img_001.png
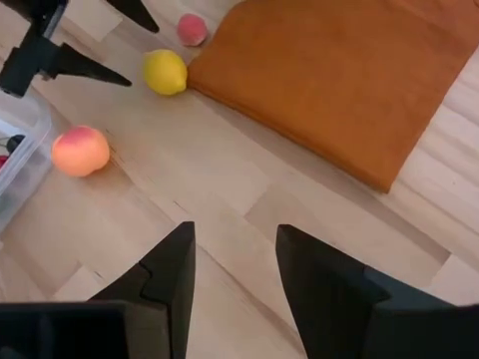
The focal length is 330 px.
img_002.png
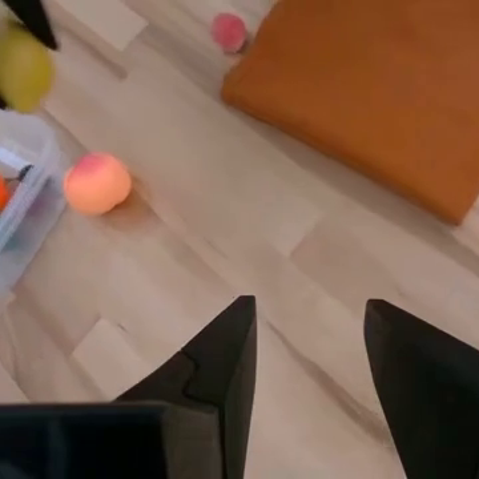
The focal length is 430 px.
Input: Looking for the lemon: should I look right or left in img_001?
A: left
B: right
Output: A
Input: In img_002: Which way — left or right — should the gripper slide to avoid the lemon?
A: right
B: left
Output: A
